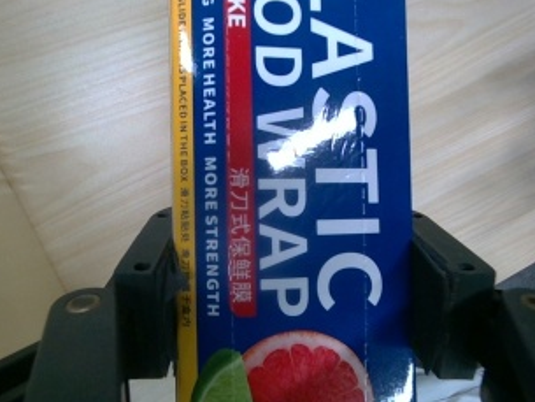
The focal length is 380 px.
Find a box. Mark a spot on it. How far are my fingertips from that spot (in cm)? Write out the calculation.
Where the fingertips would meet: pixel (280, 234), depth ≈ 11.4 cm
Box: pixel (292, 211), depth ≈ 8.4 cm
Forward = object depth − fingertip depth = 8.4 − 11.4 = -3.0 cm
Right of the fingertips ≈ 0.0 cm
Down from the fingertips ≈ -0.7 cm
Distance = √(forward² + right² + down²) = √((-3.0)² + 0.0² + (-0.7)²) = 3.1 cm
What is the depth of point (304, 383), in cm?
8.2
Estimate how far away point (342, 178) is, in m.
0.09
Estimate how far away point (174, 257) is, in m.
0.08
